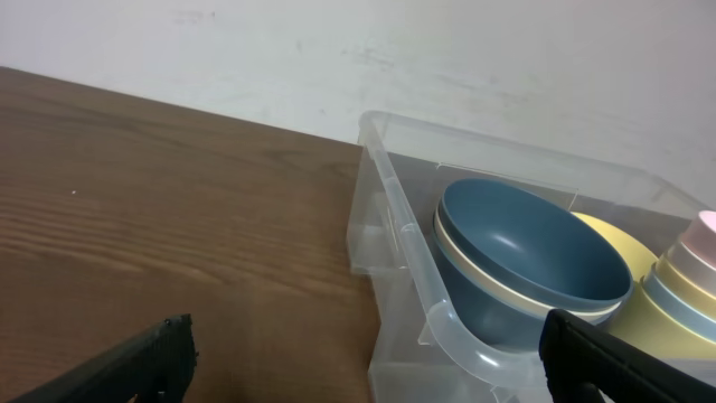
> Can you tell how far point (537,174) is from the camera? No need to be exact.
Somewhere near 16 inches.
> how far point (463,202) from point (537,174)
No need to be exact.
My estimate is 5 inches.
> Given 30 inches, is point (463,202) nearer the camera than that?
yes
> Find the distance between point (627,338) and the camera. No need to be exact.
I'd say 12 inches.
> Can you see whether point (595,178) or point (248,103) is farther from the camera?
Point (248,103) is deeper.
